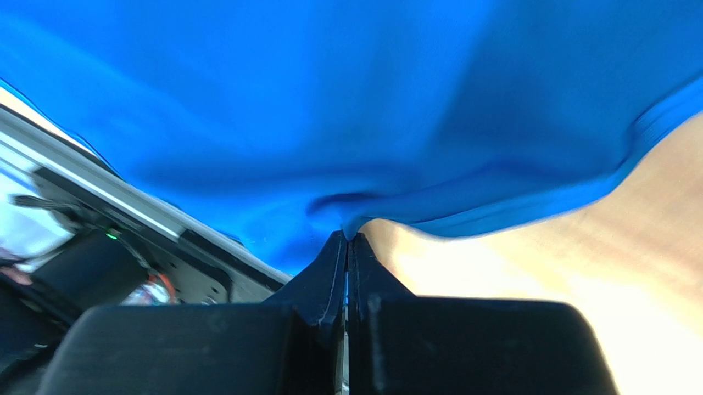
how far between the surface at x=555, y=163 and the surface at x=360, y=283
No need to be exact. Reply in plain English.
Best guess: 0.08 m.
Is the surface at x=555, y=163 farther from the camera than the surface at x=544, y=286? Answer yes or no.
no
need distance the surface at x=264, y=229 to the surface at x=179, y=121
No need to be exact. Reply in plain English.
Somewhere around 0.07 m.
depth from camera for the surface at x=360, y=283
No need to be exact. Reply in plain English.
0.09 m, roughly.
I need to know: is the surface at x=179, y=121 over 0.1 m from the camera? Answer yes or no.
yes
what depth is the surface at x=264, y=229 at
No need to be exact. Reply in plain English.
The surface at x=264, y=229 sits about 0.21 m away.
